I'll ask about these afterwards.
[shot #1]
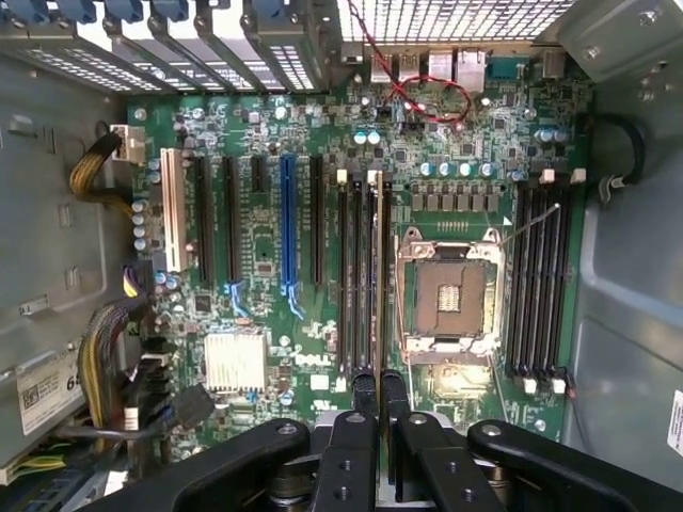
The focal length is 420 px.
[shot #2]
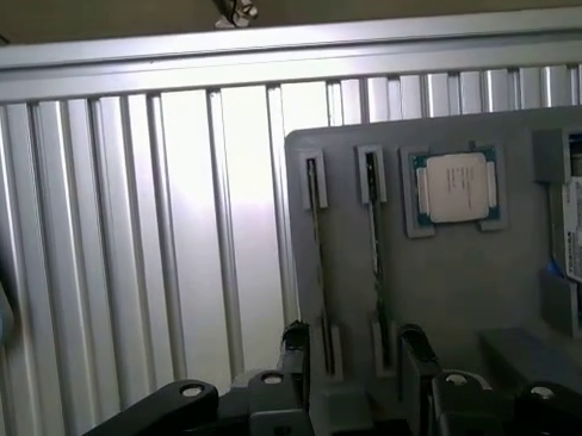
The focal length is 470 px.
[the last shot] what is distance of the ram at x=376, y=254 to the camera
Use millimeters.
299 mm, roughly.
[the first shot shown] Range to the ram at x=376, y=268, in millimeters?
That's 302 mm.
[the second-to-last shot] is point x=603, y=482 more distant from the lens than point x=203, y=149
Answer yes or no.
no
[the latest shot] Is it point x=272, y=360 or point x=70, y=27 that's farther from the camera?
Point x=70, y=27 sits farther back.
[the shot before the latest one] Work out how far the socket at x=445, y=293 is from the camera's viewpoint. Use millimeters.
Close to 303 mm.
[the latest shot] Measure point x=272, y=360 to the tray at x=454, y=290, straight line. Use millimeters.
Straight line: 132 mm.
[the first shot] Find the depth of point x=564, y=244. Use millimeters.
Somewhere near 292 mm.
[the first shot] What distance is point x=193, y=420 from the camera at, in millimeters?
Depth: 271 mm.
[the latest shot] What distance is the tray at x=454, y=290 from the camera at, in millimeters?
Roughly 308 mm.
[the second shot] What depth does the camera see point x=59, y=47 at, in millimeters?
Approximately 307 mm.
